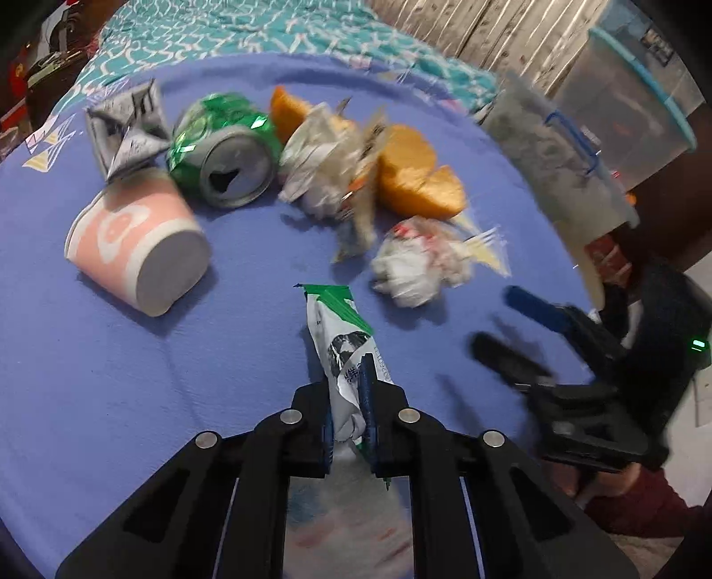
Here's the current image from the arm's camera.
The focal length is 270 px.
what's the gap in depth from the green-and-white snack wrapper seen at column 338, row 330 to the crumpled wrapper seen at column 325, row 165
Answer in a sentence.
It's 3.4 cm deeper.
what's the gap in depth from the pink paper cup seen at column 138, row 250 to the plastic storage bin seen at column 556, row 152
Answer in a sentence.
It's 31.7 cm deeper.
what's the gap in depth from the spot at column 314, row 331 to the paper ball seen at column 414, row 272
Answer in a sentence.
It's 3.8 cm deeper.
Who's closer to the camera, the spot at column 326, row 251 or the crushed green can seen at column 223, row 152? Tell me briefly.
the crushed green can seen at column 223, row 152
i need the depth for the spot at column 293, row 316
Tell me briefly.
Looks like 16.0 cm.
Which of the spot at column 124, row 201 and the spot at column 451, row 279 is at the front, depth-wise? Answer in a sentence.
The closer one is the spot at column 124, row 201.
Quick sanity check: the spot at column 226, row 148 more than 20 cm out from the camera? Return a boolean.
false
